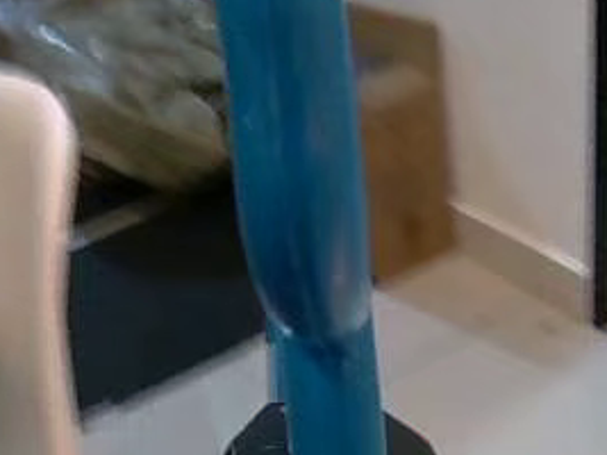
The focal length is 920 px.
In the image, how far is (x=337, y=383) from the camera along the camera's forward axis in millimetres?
63

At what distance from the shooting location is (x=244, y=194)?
6.3 centimetres

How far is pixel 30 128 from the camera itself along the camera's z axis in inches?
18.73

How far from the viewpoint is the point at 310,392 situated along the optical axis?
6.3 centimetres

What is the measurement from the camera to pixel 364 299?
64mm
